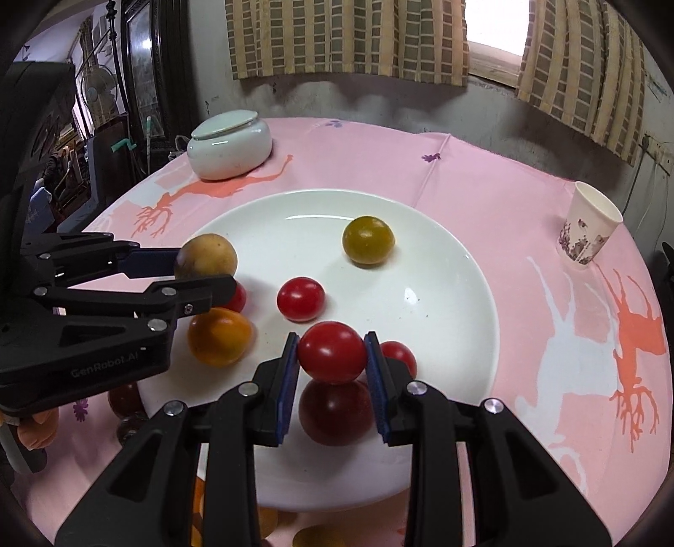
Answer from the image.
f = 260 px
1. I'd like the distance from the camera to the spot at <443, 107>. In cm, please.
That's 67.8 cm.
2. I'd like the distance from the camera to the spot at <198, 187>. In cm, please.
That's 34.0 cm.
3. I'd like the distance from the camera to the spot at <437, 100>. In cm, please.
That's 67.3 cm.
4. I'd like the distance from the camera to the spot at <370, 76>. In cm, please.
That's 70.8 cm.
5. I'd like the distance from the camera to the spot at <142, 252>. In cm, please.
That's 12.3 cm.
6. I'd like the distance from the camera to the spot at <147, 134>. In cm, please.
That's 104.8 cm.
